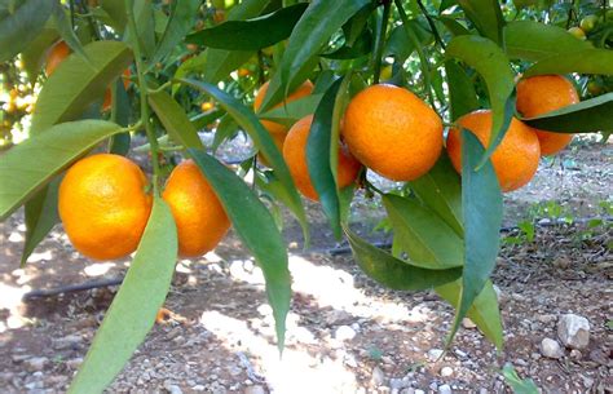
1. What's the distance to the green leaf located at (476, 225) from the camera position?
The camera is 53.2 centimetres from the green leaf located at (476, 225).
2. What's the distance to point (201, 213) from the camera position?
The camera is 60.1 centimetres from point (201, 213).
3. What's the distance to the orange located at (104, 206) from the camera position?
The camera is 59.3 centimetres from the orange located at (104, 206).
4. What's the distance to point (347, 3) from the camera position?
The camera is 60.7 centimetres from point (347, 3).
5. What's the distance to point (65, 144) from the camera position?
The camera is 60.1 centimetres from point (65, 144).
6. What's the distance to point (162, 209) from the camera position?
The camera is 58.6 centimetres from point (162, 209).
